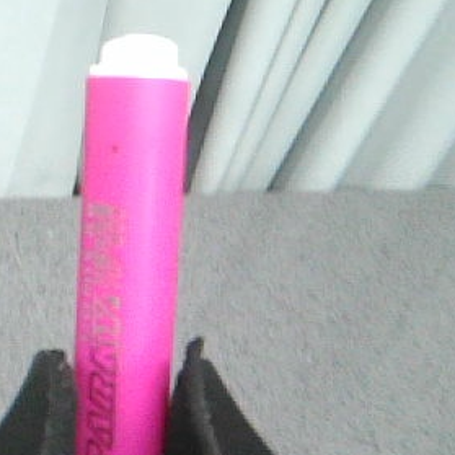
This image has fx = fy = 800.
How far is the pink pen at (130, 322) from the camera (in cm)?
10.7
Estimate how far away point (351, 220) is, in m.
0.650
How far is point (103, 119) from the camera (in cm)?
10.4
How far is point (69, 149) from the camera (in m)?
0.518
